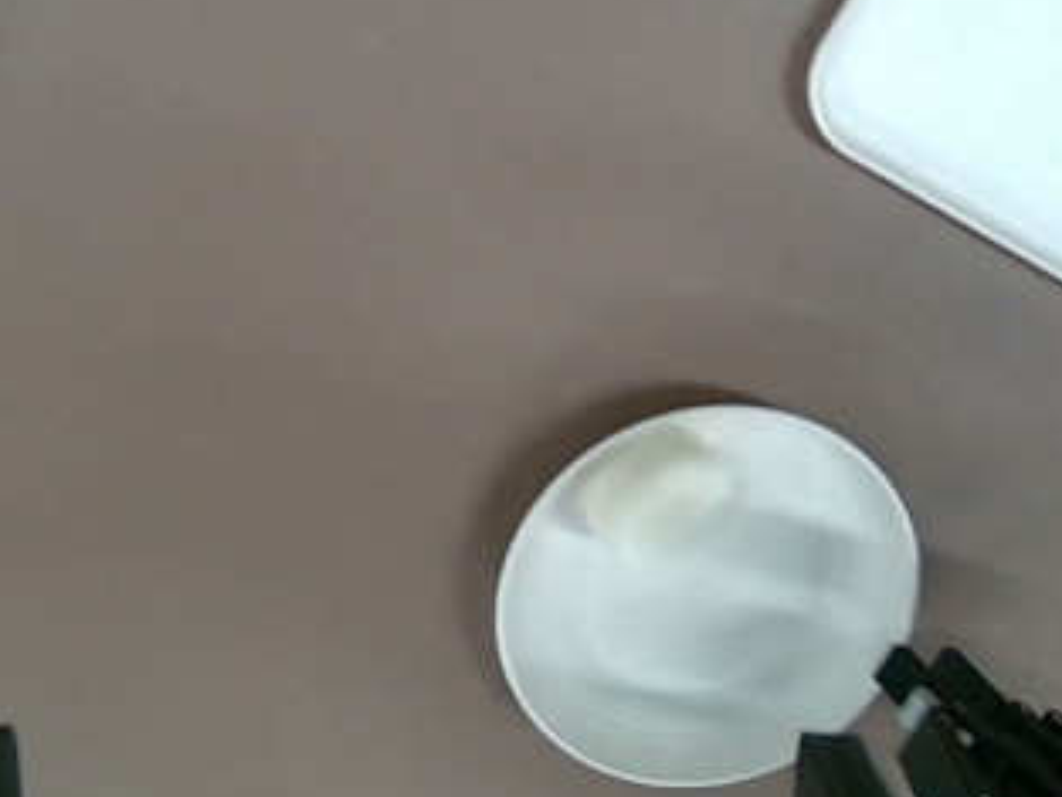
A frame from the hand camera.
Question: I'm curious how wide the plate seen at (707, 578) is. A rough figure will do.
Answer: The plate seen at (707, 578): about 20 centimeters.

